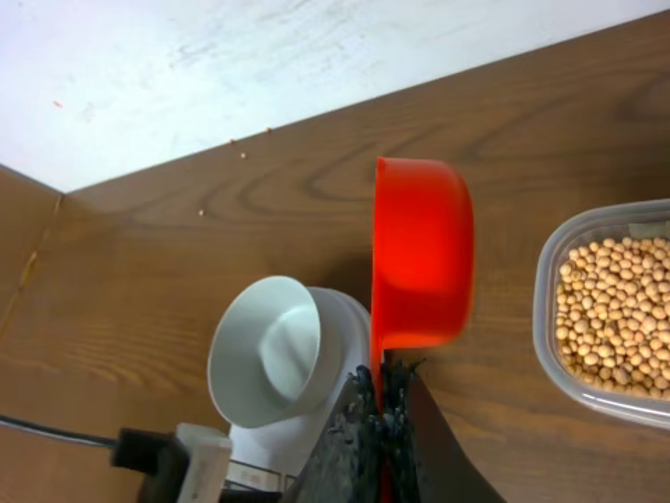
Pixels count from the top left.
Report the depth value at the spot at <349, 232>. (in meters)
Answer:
0.470 meters.
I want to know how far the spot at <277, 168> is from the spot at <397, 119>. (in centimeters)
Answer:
17.6 centimeters.
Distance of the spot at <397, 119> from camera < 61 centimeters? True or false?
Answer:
True.
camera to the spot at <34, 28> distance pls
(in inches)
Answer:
20.9 inches.
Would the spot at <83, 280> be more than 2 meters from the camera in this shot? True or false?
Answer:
False.
